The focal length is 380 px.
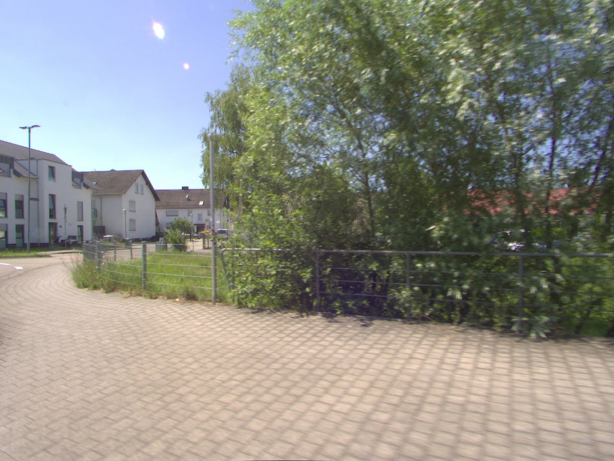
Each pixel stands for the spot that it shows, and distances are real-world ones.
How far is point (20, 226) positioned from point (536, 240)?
44891mm

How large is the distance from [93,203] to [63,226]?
16.1 metres

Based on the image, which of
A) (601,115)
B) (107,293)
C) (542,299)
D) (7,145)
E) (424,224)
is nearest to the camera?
(601,115)

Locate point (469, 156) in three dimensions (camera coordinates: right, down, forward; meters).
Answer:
(2.59, -1.14, 6.24)

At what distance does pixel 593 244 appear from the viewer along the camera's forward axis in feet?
17.3

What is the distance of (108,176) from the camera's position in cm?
5716

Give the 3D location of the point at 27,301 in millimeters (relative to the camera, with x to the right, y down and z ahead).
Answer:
(-5735, 1399, 7366)

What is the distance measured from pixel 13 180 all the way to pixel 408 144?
4151 centimetres

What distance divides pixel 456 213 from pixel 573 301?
1.84m

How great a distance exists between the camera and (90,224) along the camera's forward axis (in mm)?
45792

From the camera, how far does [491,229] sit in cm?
545

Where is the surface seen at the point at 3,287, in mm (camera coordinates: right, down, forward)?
(-7955, 1431, 9361)

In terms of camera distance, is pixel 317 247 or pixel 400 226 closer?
pixel 400 226

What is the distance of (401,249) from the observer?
22.2 ft

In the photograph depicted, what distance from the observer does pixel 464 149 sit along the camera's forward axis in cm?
566

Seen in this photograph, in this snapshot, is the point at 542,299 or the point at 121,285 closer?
the point at 542,299

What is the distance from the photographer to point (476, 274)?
212 inches

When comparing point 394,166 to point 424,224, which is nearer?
point 394,166

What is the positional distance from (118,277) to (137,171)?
54742 mm

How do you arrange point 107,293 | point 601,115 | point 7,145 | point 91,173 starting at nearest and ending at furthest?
1. point 601,115
2. point 107,293
3. point 7,145
4. point 91,173

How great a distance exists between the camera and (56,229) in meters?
38.2

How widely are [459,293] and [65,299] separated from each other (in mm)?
7537

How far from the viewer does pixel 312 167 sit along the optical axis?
293 inches
